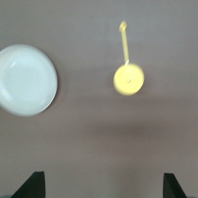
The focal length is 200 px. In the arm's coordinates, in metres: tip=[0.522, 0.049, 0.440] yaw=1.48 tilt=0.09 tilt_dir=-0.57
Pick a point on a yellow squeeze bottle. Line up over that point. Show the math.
Yellow squeeze bottle: at (128, 79)
Where the gripper would land: (120, 95)
Gap right in the image ≈ 0.023 m
Gap up in the image ≈ 0.059 m
Image right, in the arm's axes = (cos(yaw), sin(yaw)) = (cos(1.48), sin(1.48)) = (0.091, 0.996)
Image up, in the arm's axes = (-sin(yaw), cos(yaw)) = (-0.996, 0.091)
Move = gap right × image right + gap up × image up = 0.023 × (0.091, 0.996) + 0.059 × (-0.996, 0.091) = (-0.057, 0.028) m
New position = tip + move = (0.522, 0.049) + (-0.057, 0.028) = (0.465, 0.077) m
Length of the move = √((-0.057)² + 0.028²) = 0.064 m
Lined up to begin with (within 0.02 m)? 0.064 ≥ 0.02, so no
